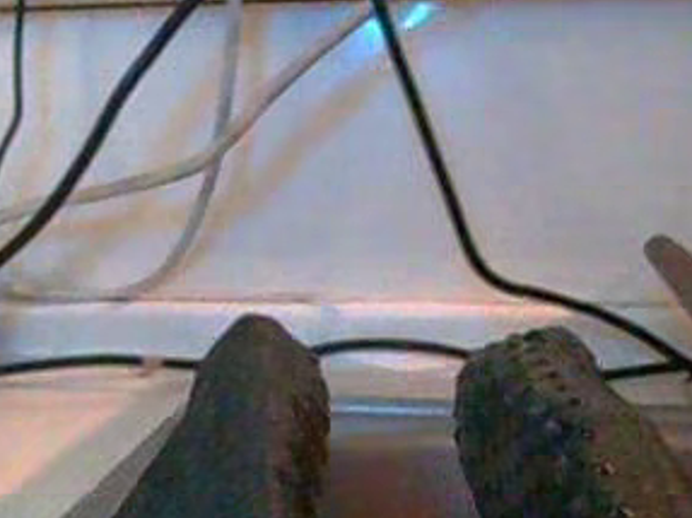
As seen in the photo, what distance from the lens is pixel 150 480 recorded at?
0.245 feet

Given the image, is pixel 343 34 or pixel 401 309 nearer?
pixel 343 34

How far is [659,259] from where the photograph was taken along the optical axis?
42.3cm

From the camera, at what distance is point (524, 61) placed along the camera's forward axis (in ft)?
1.643

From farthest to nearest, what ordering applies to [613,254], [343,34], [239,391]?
[613,254] → [343,34] → [239,391]

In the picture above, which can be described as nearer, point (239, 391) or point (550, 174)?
point (239, 391)

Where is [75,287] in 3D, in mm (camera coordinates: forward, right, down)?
(551, -154, 17)

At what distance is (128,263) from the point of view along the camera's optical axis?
1.790 ft

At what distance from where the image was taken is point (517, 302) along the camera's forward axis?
20.38 inches

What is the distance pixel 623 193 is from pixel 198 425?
0.453 meters

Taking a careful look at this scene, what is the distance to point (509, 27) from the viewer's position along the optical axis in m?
0.500

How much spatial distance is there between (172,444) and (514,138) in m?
0.445

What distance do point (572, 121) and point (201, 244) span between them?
21.0 cm

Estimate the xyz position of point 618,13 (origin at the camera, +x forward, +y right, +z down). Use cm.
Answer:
(49.3, 13.7, -12.3)

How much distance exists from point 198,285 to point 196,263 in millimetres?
12

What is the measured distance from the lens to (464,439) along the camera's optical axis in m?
0.102

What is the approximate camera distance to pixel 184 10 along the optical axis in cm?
45.2

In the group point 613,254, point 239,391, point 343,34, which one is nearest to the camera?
point 239,391

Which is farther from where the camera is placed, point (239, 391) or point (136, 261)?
point (136, 261)

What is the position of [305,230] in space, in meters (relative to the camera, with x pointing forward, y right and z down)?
(0.530, -0.022, -0.015)

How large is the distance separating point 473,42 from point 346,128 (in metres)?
0.079

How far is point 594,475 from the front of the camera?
0.073 metres

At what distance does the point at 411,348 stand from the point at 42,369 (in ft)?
0.653
